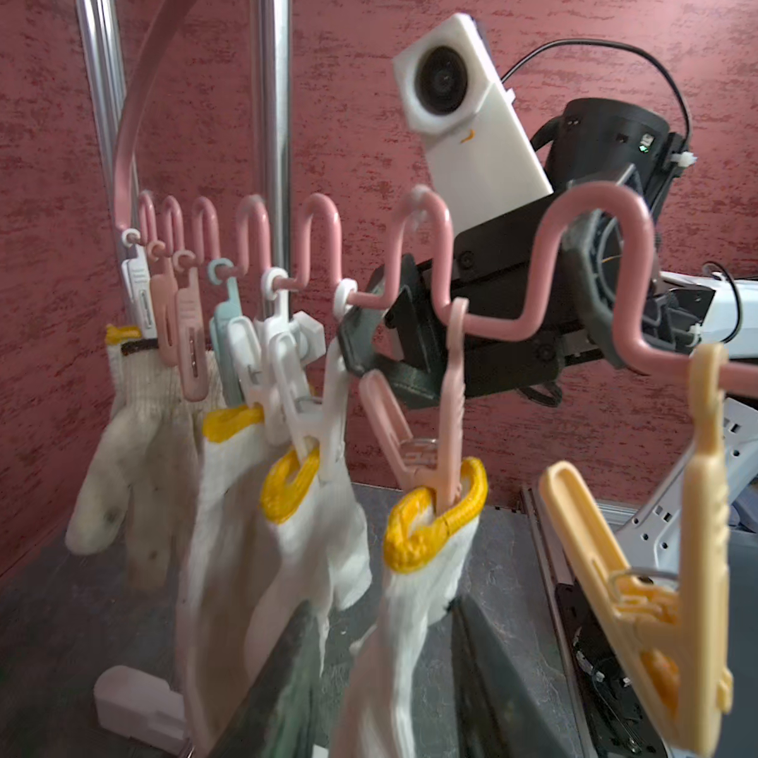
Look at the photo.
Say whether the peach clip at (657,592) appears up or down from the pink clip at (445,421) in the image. Down.
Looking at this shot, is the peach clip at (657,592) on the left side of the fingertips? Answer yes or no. No.
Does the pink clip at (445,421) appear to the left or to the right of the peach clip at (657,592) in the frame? Left.
